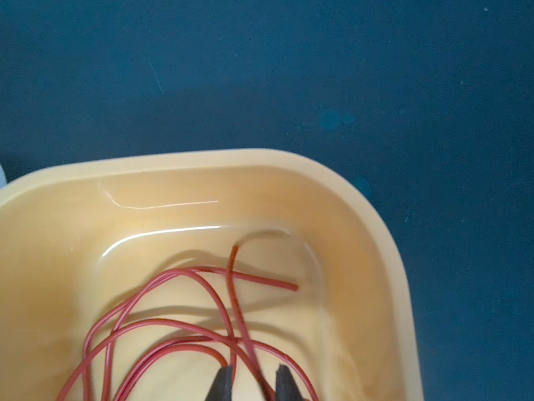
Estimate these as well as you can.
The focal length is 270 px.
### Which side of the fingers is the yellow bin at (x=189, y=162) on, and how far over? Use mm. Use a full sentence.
The off-center distance of the yellow bin at (x=189, y=162) from the gripper centerline is 20 mm left.

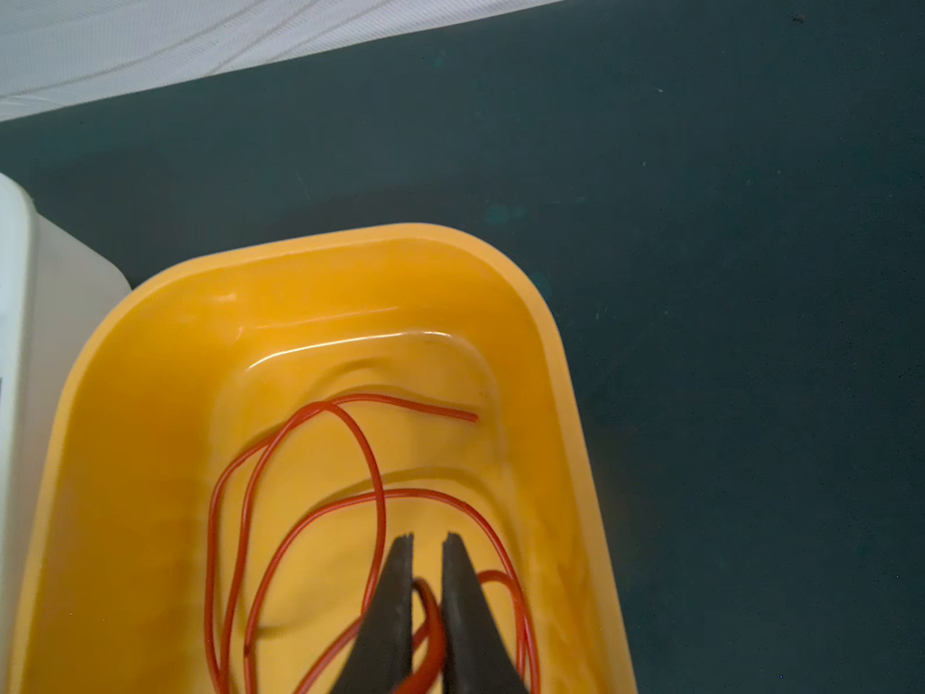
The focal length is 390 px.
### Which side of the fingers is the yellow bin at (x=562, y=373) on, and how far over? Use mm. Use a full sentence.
The off-center distance of the yellow bin at (x=562, y=373) from the gripper centerline is 40 mm right.

